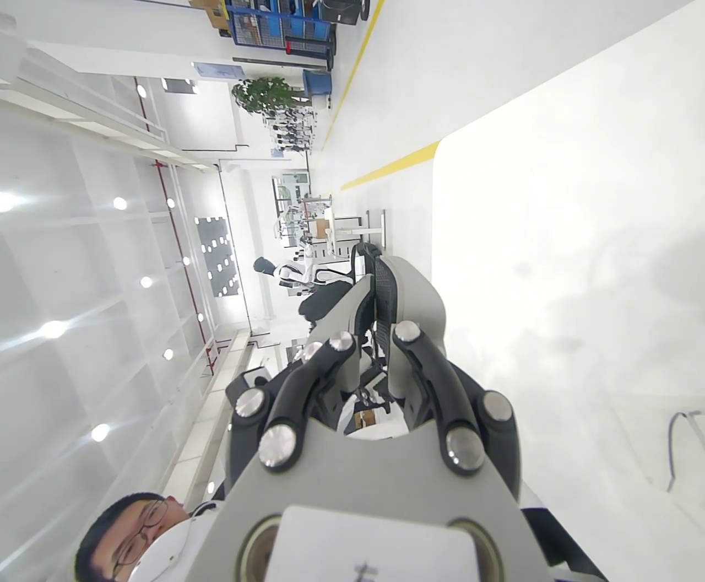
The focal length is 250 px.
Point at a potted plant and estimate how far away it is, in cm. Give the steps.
Position in the image: (267, 93)
Opposite edges: (234, 98), (296, 91)
Apparent span = sqrt((296 - 234)^2 + (98 - 91)^2) = 62 px
Physical span ≈ 113.0 cm
Distance from the camera = focal length * physical span / apparent span = 250 * 113.0 / 62 = 455.6 cm
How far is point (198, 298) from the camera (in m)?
6.272
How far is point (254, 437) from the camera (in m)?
0.064
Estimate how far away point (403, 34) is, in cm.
197.3
